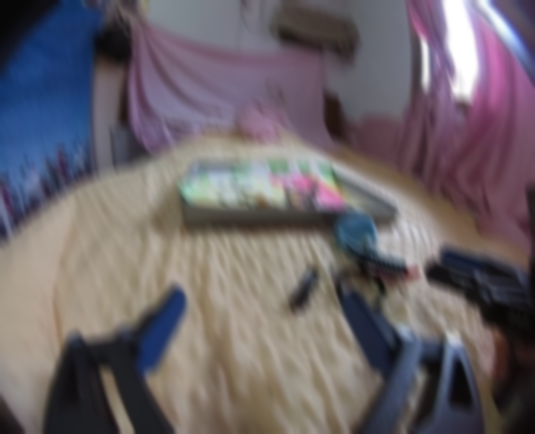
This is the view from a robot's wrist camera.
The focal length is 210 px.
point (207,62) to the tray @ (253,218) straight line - 68 in
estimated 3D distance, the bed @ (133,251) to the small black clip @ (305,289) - 7 in
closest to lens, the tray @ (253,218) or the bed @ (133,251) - the bed
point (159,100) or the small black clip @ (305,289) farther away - point (159,100)
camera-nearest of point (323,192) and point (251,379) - point (251,379)
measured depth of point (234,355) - 5 in
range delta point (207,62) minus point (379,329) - 45 in
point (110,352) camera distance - 2 in
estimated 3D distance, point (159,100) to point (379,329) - 64 in
